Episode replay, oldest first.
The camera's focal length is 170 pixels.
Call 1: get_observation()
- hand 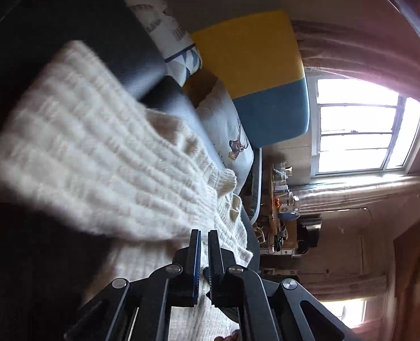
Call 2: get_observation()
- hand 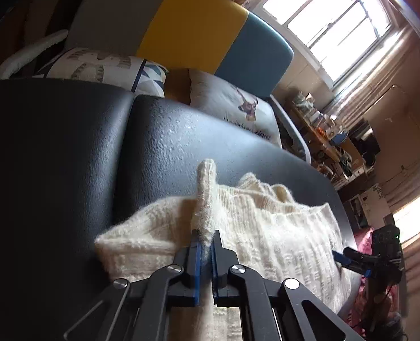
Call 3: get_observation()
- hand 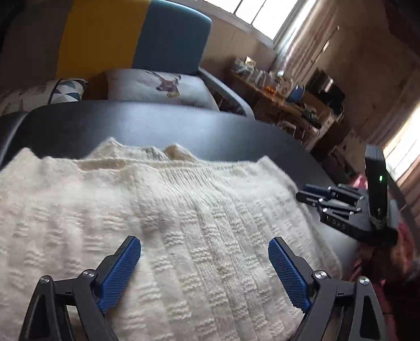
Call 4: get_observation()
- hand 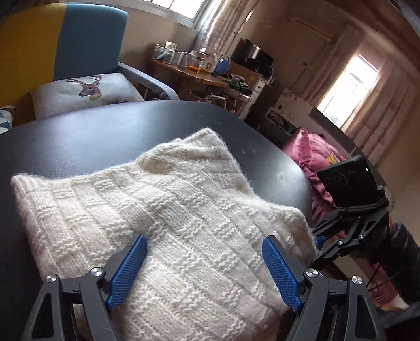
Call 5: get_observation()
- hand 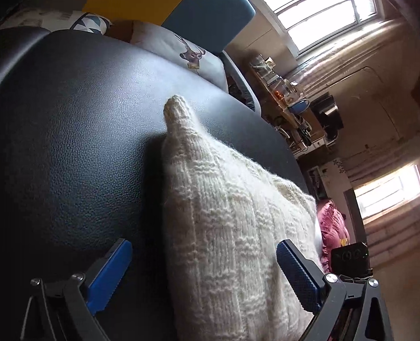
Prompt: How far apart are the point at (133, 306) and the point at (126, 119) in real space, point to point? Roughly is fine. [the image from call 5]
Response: As the crow flies, the point at (133, 306) to the point at (126, 119) is 19 cm.

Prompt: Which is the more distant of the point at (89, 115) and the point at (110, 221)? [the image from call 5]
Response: Of the point at (89, 115) and the point at (110, 221), the one farther from the camera is the point at (89, 115).

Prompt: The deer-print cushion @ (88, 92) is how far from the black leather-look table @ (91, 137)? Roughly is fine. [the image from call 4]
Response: The vector from the black leather-look table @ (91, 137) to the deer-print cushion @ (88, 92) has a length of 44 cm.

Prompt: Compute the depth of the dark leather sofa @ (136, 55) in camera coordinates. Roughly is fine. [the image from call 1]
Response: The depth of the dark leather sofa @ (136, 55) is 19 cm.

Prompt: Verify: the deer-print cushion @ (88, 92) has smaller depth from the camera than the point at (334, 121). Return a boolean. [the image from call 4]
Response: true

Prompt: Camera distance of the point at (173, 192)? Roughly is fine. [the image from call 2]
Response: The camera's distance to the point at (173, 192) comes out to 20 cm.

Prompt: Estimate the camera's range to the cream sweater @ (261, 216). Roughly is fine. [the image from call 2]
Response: From the lens, the cream sweater @ (261, 216) is about 20 cm away.

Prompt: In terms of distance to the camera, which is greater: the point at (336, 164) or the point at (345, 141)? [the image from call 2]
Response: Comparing the point at (345, 141) and the point at (336, 164), the more distant object is the point at (345, 141).

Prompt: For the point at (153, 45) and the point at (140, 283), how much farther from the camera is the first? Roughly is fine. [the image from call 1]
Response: Measured from the camera, the point at (153, 45) sits behind the point at (140, 283) by 16 cm.

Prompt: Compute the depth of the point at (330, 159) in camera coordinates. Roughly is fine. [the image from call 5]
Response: The photo places the point at (330, 159) at a depth of 232 cm.

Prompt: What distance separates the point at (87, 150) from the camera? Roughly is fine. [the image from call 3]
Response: The point at (87, 150) lies at roughly 20 cm from the camera.

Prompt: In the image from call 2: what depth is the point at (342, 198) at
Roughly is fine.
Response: Along the camera's viewing axis, the point at (342, 198) is 209 cm out.

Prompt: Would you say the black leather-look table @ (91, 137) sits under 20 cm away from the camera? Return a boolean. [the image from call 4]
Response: false

